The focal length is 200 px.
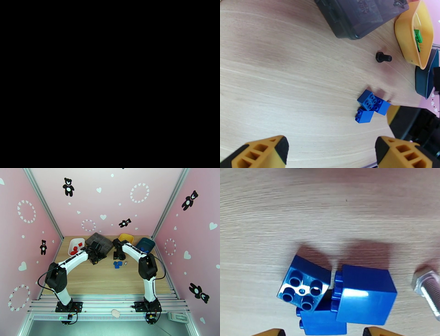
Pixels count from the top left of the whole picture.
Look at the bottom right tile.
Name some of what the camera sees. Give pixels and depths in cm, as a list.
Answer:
- silver bolt [433, 296]: 12.6 cm

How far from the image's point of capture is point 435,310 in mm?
118

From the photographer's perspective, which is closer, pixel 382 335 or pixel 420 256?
pixel 382 335

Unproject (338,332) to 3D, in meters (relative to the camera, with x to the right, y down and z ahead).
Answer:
(0.008, 0.071, 0.161)

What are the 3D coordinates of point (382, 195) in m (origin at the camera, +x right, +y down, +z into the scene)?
(0.037, -0.039, 0.129)

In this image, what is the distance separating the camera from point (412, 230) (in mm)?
138

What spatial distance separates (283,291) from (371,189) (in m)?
0.097

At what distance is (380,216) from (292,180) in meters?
0.067

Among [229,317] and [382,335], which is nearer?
[382,335]

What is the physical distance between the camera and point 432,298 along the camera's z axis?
0.126 m

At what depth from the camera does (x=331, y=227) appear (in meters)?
0.140

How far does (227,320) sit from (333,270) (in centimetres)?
14.2

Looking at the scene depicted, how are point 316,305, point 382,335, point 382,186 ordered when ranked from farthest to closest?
point 316,305
point 382,186
point 382,335

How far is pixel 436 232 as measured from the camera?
0.451 feet

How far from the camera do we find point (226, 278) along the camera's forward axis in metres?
0.165

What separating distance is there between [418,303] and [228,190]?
194 mm

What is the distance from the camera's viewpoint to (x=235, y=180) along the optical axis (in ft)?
0.420

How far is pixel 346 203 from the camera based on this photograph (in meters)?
0.133
